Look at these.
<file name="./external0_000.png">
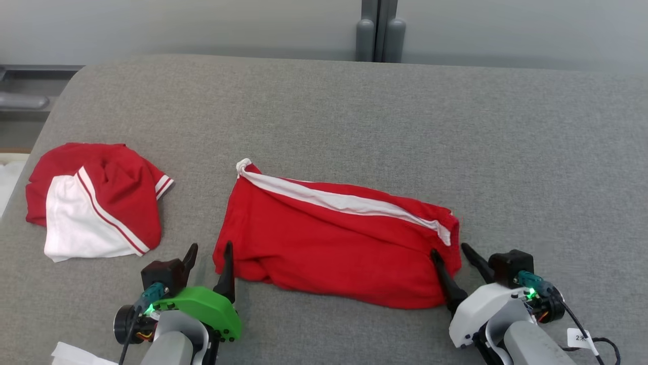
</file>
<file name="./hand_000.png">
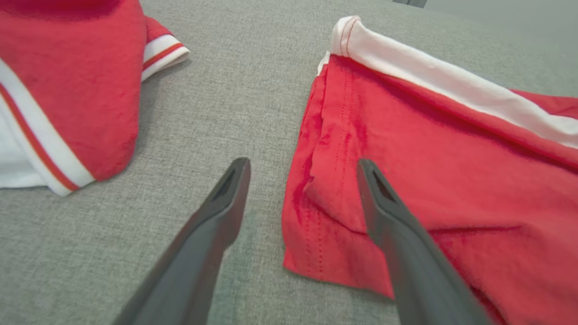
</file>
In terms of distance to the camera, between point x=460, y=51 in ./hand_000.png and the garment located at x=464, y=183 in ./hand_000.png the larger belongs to point x=460, y=51 in ./hand_000.png.
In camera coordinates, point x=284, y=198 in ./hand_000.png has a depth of 13 centimetres.
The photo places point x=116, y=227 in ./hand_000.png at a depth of 12 centimetres.
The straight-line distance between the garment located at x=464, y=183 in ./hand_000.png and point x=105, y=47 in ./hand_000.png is 20 centimetres.
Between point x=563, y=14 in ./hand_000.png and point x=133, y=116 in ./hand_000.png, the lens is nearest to point x=133, y=116 in ./hand_000.png.
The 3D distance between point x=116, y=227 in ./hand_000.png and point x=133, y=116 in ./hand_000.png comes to 5 centimetres.
